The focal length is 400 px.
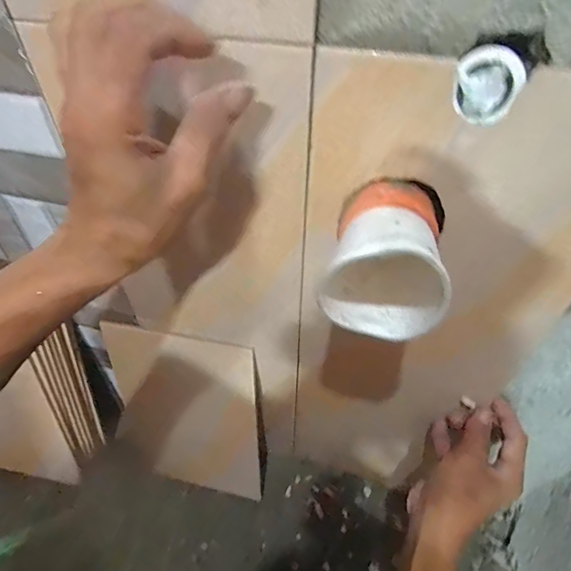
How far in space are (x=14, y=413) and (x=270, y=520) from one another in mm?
398

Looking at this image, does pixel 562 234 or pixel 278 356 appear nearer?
pixel 562 234

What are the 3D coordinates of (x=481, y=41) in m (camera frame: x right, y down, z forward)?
(0.102, -0.126, 0.206)

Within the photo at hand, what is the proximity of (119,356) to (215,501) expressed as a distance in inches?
10.84

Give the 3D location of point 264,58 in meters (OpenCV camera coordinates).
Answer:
(-0.012, -0.130, 0.226)

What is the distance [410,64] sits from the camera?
20.9cm

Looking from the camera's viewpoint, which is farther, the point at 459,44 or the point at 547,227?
the point at 547,227

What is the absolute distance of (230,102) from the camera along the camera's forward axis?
0.210 metres

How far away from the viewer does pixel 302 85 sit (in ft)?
0.780

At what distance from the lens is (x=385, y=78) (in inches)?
8.54

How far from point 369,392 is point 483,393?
0.109 metres

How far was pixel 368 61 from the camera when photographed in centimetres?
21.4

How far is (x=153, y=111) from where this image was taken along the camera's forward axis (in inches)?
10.06

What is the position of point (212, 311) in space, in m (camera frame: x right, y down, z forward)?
(-0.076, 0.028, 0.414)

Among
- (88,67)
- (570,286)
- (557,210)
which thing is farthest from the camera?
(570,286)

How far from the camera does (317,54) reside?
219 millimetres

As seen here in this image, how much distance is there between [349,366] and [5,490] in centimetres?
61.3

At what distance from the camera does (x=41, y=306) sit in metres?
0.218

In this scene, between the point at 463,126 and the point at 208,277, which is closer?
the point at 463,126

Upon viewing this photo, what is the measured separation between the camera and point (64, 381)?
1.741 feet

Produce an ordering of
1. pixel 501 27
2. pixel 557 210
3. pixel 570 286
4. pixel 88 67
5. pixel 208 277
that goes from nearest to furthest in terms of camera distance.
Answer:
pixel 88 67 → pixel 501 27 → pixel 557 210 → pixel 570 286 → pixel 208 277

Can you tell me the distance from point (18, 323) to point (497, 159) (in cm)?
28.5

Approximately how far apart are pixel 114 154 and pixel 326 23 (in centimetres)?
13.6
